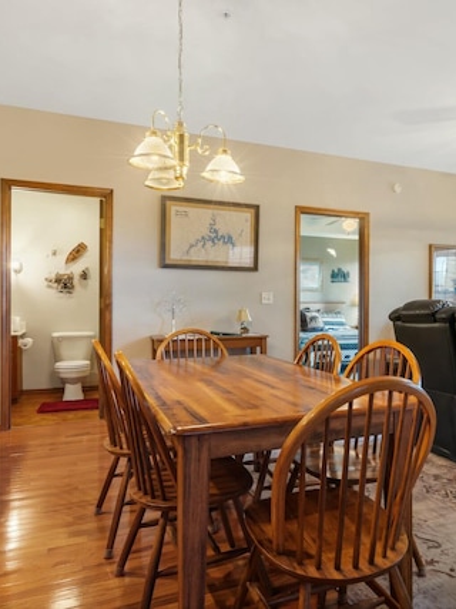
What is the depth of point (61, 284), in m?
5.465
